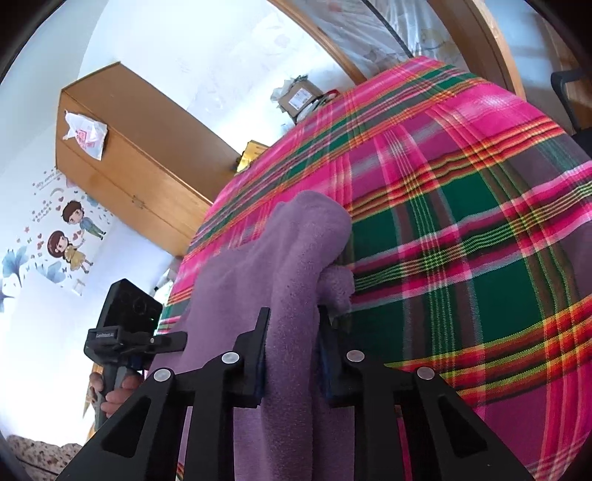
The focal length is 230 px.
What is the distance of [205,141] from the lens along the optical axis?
4.321ft

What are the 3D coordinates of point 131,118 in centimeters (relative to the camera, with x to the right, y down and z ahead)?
(-96.6, -80.2, 90.0)

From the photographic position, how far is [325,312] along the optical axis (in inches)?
4.27

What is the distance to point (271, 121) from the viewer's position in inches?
51.28

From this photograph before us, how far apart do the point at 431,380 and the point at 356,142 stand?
287 mm

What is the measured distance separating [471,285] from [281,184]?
325mm

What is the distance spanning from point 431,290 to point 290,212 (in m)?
0.103

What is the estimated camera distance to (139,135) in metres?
0.936

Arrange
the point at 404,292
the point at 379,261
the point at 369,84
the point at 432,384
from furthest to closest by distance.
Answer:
the point at 369,84 → the point at 379,261 → the point at 404,292 → the point at 432,384

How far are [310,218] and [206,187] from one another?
4.177ft

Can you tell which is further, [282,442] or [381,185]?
[381,185]

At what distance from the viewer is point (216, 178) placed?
130.8cm

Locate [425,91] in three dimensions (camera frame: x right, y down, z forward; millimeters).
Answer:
(181, -226, 217)

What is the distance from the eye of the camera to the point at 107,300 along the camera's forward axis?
217 millimetres

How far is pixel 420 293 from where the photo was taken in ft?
0.388

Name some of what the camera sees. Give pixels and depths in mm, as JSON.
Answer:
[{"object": "wooden wardrobe", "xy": [126, 155], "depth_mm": 948}]

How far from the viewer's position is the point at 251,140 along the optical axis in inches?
56.55

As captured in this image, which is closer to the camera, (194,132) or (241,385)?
(241,385)
